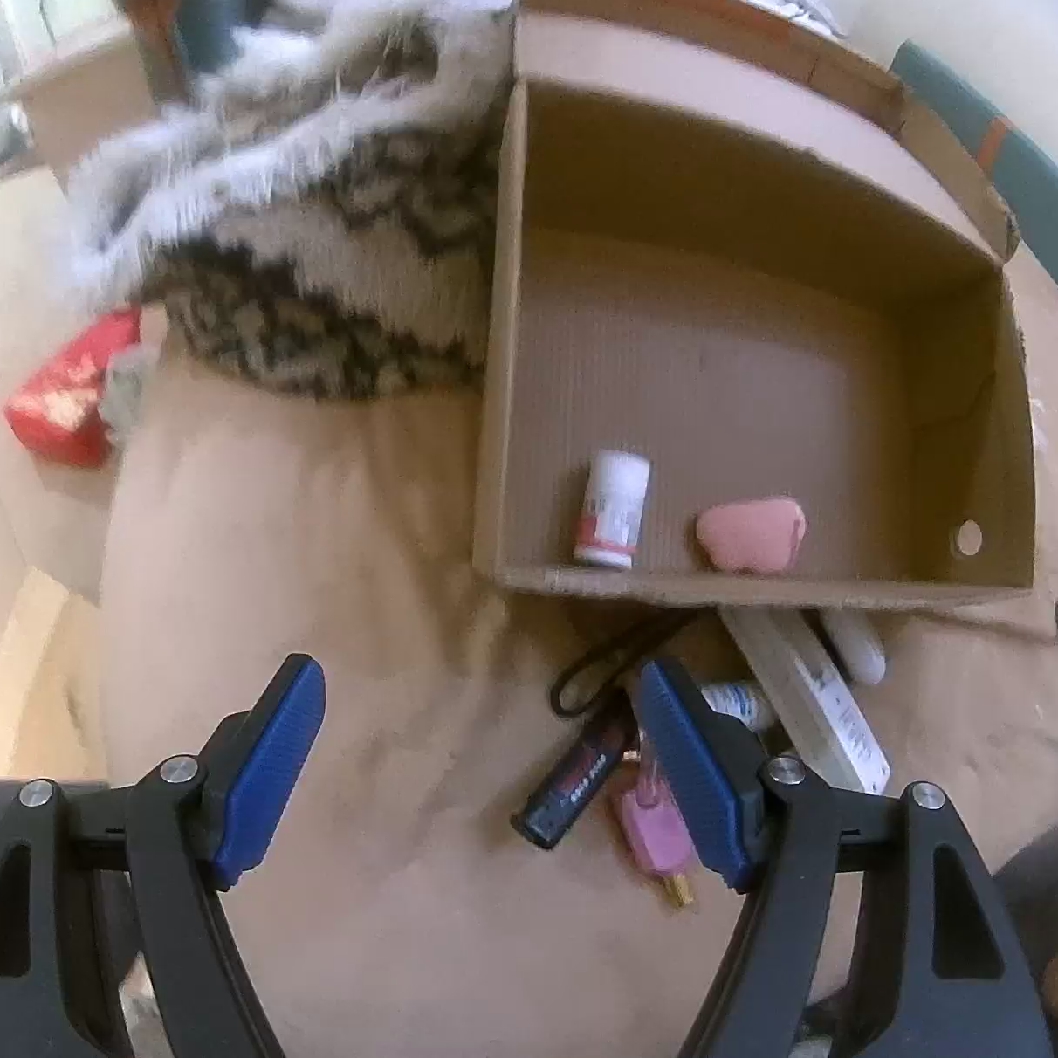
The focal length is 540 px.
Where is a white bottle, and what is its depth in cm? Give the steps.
Location: (611, 509)
Endpoints: (583, 504), (642, 516)
Apparent size = √((642 - 583)² + (516 - 504)²) = 60 px
Physical size ≈ 2.5 cm
Depth = focal length × physical size / apparent size = 540 × 2.5 / 60 = 22.5 cm
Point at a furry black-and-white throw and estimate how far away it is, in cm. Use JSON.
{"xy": [332, 273], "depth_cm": 20.9}
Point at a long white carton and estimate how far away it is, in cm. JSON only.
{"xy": [812, 701], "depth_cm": 17.7}
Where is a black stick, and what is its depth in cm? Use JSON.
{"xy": [572, 784], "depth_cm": 17.8}
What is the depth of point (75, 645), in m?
0.489
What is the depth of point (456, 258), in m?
0.217
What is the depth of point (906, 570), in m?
0.247
